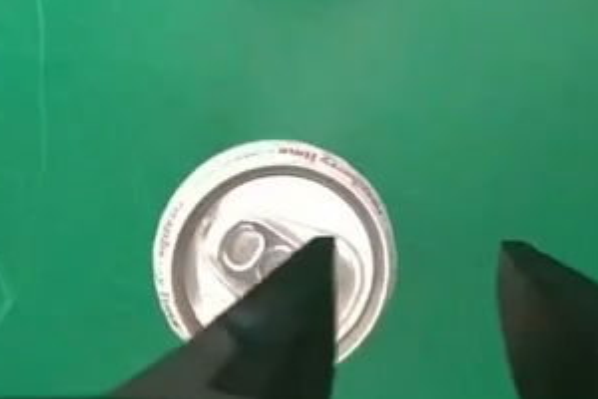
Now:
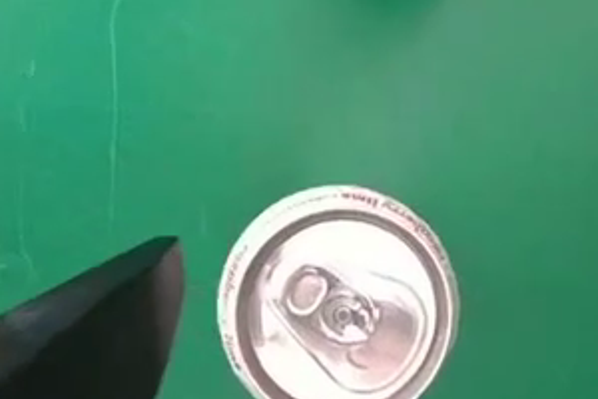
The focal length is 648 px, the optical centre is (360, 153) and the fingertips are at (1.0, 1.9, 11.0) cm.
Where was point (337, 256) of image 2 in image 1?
[275, 211]
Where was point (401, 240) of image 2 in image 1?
[339, 195]
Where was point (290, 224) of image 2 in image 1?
[226, 180]
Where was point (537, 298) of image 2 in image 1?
[473, 250]
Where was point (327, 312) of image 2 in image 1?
[265, 267]
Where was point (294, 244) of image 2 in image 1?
[231, 199]
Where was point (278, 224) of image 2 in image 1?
[213, 180]
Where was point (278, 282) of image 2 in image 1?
[214, 238]
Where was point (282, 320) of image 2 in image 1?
[218, 276]
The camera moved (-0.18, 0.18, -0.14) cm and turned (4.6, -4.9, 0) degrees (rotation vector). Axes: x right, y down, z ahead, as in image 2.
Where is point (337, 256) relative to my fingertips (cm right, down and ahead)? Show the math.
Match in image 1: (275, 211)
Lens distortion: small
With the camera's turn undone = (275, 211) rotated by (-4.6, 4.9, 0) degrees = (330, 263)
Shift in x = 330 - 337 = -7 px, too small to triangulate
Estimated depth ~ 15.7 cm
Right of the camera = (x - centre x) * depth / focal length = (337 - 360) * 15.7 / 648 = -0.6 cm
Down from the camera = (y - centre y) * depth / focal length = (256 - 153) * 15.7 / 648 = 2.5 cm
From the fingertips = (right, down, depth) - fingertips = (-0.6, 2.5, 15.7) - (1.0, 1.9, 11.0) = (-1.6, 0.6, 4.7) cm
Between the fingers? no
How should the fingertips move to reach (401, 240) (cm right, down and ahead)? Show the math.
Match in image 1: (339, 195)
Lens distortion: small
With the camera's turn undone = (339, 195) rotated by (-4.6, 4.9, 0) degrees = (395, 248)
Shift in y = 248 - 240 = 8 px, too small to triangulate
Estimated depth ~ 15.9 cm
Right of the camera = (x - centre x) * depth / focal length = (401 - 360) * 15.9 / 648 = 1.0 cm
Down from the camera = (y - centre y) * depth / focal length = (240 - 153) * 15.9 / 648 = 2.1 cm
From the fingertips = (right, down, depth) - fingertips = (1.0, 2.1, 15.9) - (1.0, 1.9, 11.0) = (0.0, 0.2, 4.9) cm
Between the fingers? no
